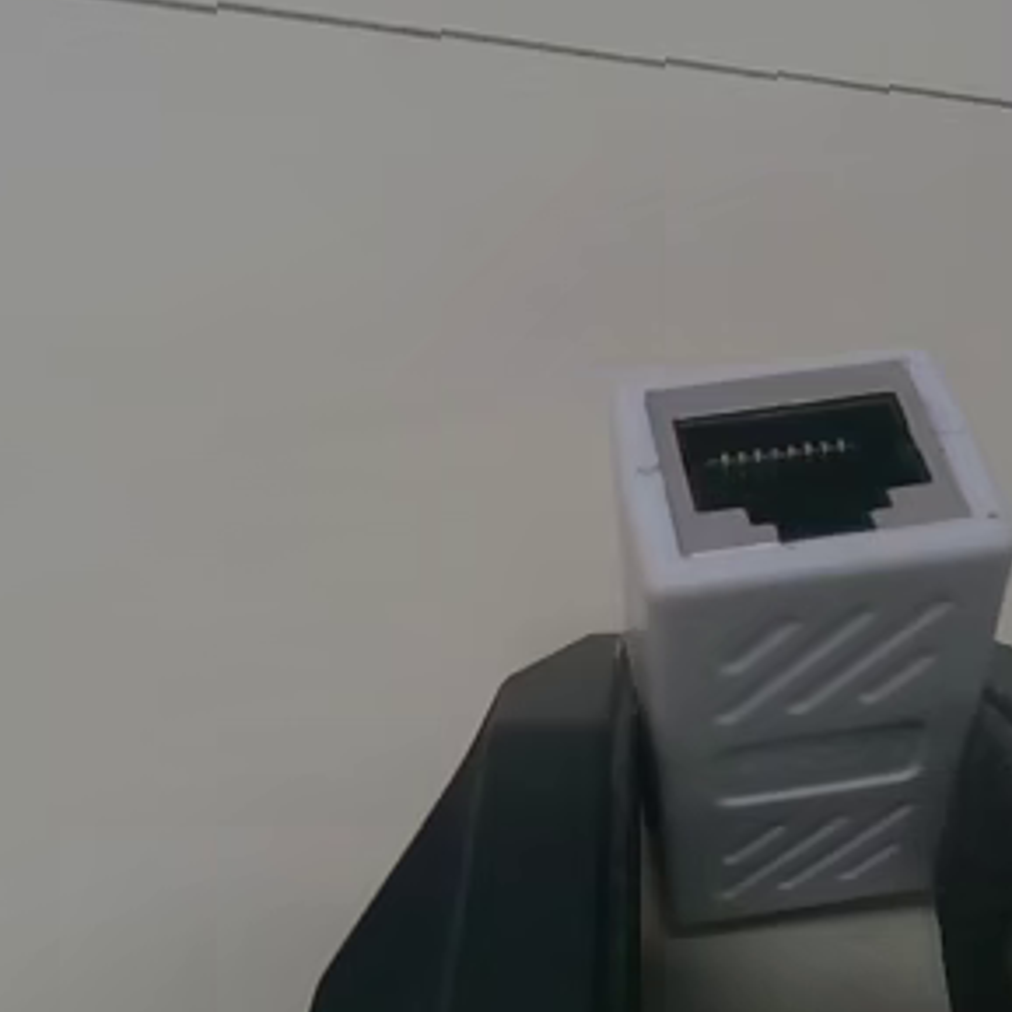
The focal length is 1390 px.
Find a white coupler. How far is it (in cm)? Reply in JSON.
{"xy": [807, 625], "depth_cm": 7.8}
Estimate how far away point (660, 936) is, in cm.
9.9
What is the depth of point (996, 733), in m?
0.081
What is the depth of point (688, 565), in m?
0.076
